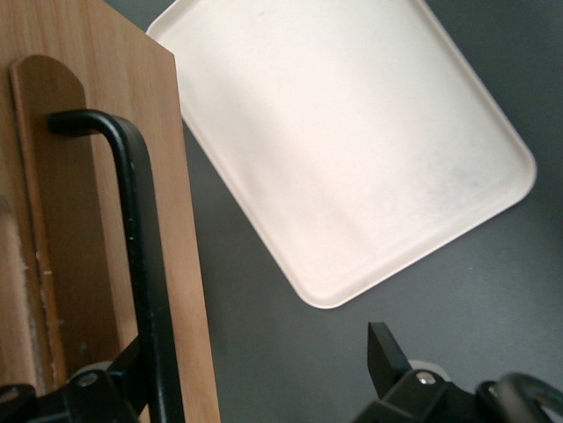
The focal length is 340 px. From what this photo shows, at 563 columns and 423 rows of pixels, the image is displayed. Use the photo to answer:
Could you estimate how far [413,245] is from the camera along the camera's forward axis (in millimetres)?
362

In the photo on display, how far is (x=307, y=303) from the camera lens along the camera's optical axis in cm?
38.9

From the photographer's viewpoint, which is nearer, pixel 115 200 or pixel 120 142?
pixel 120 142

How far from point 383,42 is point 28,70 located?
0.33 m

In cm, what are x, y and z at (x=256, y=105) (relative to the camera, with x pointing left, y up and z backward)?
(3.3, 12.0, -38.1)

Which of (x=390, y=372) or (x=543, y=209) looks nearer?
(x=390, y=372)

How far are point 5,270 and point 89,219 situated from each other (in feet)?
0.11

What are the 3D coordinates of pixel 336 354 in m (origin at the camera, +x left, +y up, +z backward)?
(-0.059, -0.164, -0.389)

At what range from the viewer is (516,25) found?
0.33m

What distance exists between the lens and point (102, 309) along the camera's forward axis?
139 mm

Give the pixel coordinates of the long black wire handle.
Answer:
(140,256)

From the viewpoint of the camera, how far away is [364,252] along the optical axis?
0.37 m

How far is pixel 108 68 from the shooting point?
0.550 feet

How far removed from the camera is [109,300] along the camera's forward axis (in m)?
0.14

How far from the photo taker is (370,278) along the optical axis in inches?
14.71

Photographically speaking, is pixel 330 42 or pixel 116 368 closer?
pixel 116 368

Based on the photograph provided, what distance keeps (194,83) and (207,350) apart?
0.985 ft

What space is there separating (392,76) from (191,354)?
12.58 inches
